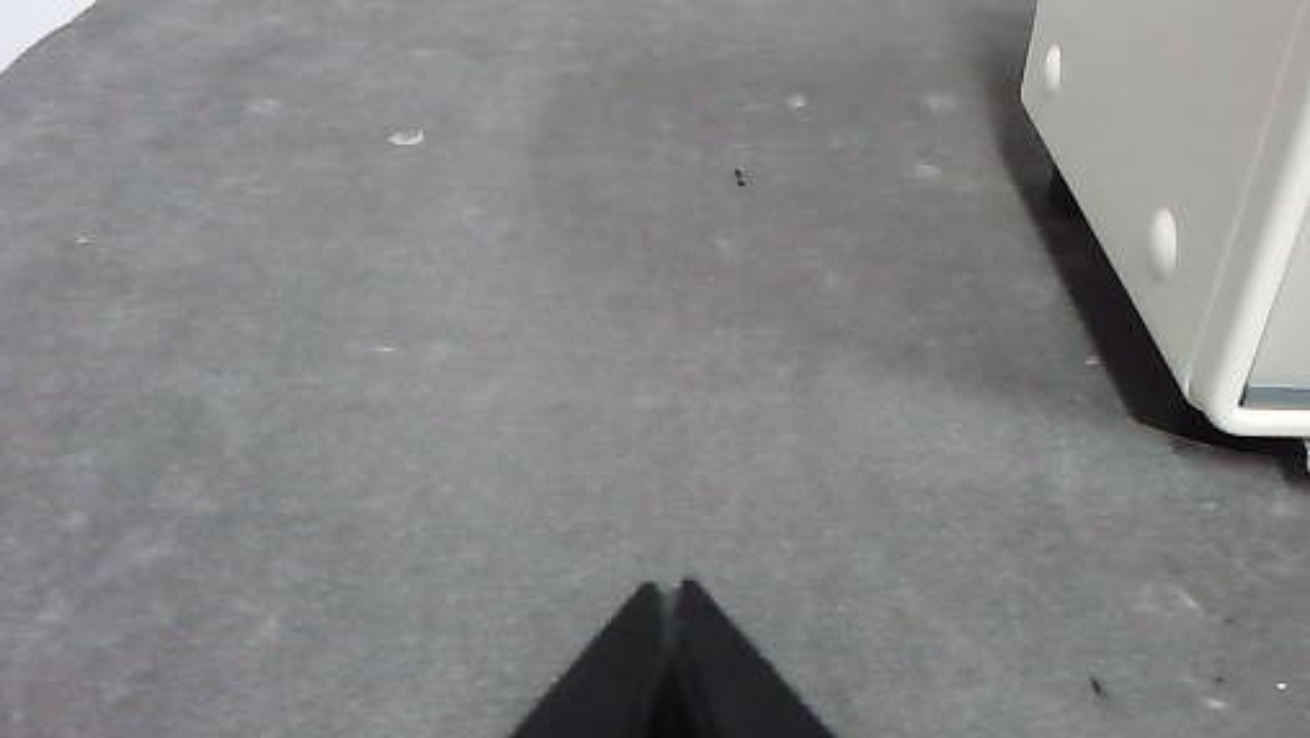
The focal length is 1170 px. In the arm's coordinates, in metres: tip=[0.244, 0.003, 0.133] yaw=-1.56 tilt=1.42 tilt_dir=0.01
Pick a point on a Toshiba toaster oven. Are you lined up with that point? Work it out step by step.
Toshiba toaster oven: pixel (1272, 50)
Spot straight below the gripper: below the image
Error right in the image: about 0.132 m
Error up in the image: about 0.166 m
Image right, in the arm's axes = (cos(yaw), sin(yaw)) = (cos(-1.56), sin(-1.56)) = (0.011, -1.000)
Image up, in the arm's axes = (-sin(yaw), cos(yaw)) = (1.000, 0.011)
Move = error right * image right + error up * image up = 0.132 * (0.011, -1.000) + 0.166 * (1.000, 0.011) = (0.167, -0.130) m
Goal = tip + move = (0.244, 0.003) + (0.167, -0.130) = (0.411, -0.127) m
Distance to move = sqrt(0.167^2 + (-0.130)^2) = 0.212 m
Lined up (within 0.02 m)? 0.212 >= 0.02, so no
